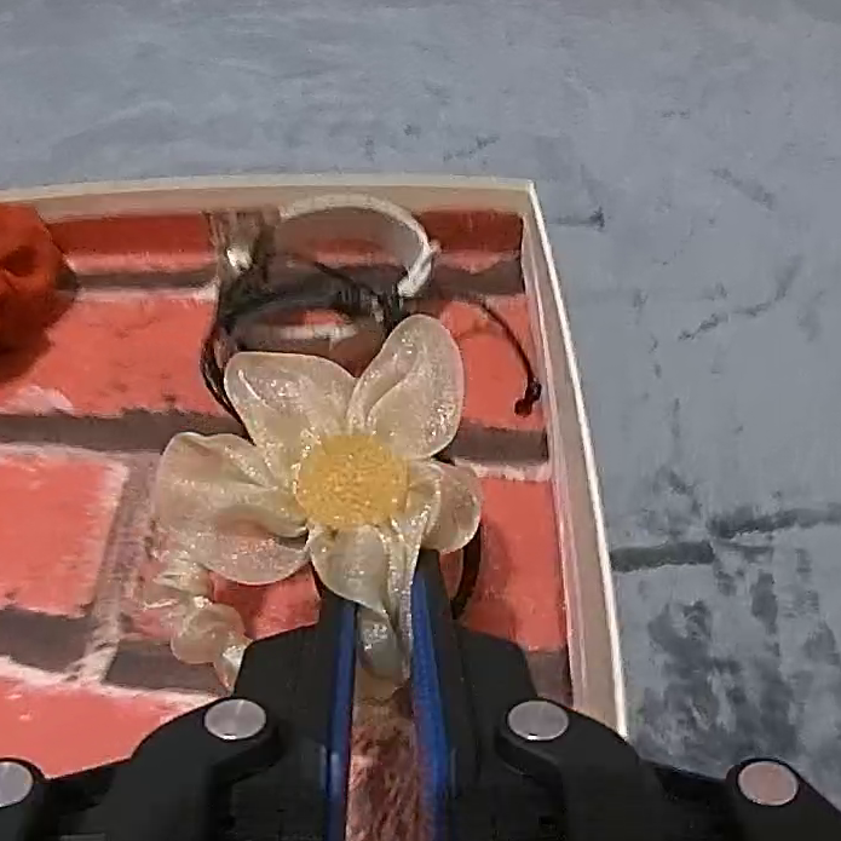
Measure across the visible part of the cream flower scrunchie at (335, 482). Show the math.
True size: about 5.5 cm
Opposite edges: (157, 491), (479, 506)
Size in the image = sqrt((479 - 157)^2 + (506 - 491)^2) = 322 px
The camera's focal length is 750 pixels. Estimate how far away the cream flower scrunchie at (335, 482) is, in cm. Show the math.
Distance from the camera = focal length * true size / size in the image = 750 * 5.5 / 322 = 12.8 cm
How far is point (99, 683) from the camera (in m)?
0.170
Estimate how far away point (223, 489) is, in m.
0.123
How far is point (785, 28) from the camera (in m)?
0.514
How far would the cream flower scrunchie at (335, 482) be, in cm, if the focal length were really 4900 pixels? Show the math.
Distance from the camera = focal length * true size / size in the image = 4900 * 5.5 / 322 = 83.7 cm
